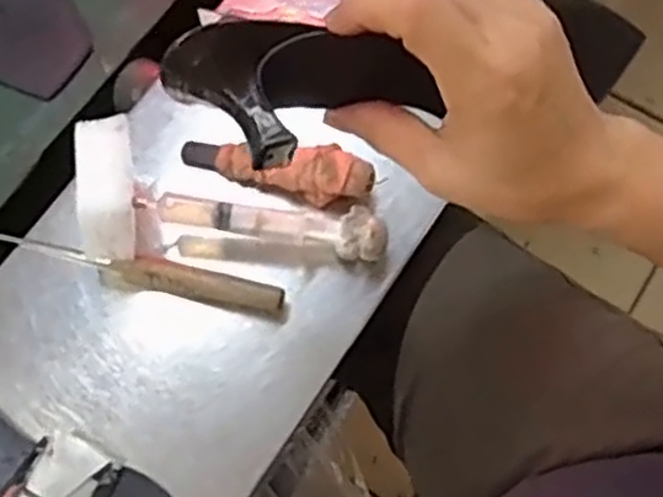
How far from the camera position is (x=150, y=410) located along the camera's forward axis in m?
0.445

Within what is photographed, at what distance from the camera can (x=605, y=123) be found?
33.1 cm

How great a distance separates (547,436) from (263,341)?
0.560ft

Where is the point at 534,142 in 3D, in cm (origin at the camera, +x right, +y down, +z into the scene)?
(7.7, -4.1, 30.8)

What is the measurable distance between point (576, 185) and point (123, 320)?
26.8 centimetres

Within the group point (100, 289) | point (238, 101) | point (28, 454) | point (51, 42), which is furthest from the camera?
point (51, 42)

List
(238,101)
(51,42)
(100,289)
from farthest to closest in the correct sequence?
(51,42) > (100,289) > (238,101)

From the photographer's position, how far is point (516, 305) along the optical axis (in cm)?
48.6

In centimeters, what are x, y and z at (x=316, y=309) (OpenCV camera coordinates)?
(-0.9, 3.5, 46.8)

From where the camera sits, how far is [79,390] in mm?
447

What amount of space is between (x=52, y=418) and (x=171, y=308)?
87mm

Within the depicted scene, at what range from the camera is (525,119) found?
30.2cm

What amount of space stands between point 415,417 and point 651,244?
21.6 centimetres

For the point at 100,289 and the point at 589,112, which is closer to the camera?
the point at 589,112

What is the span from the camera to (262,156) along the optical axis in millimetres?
302

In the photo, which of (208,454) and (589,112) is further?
(208,454)

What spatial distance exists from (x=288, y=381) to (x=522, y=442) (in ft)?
0.458

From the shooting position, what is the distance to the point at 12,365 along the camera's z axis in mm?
450

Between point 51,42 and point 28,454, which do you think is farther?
point 51,42

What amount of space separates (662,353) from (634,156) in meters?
0.209

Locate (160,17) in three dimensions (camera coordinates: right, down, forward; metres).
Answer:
(-0.117, -0.157, 0.551)

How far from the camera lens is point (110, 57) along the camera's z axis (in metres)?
0.542

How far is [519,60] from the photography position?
11.59 inches
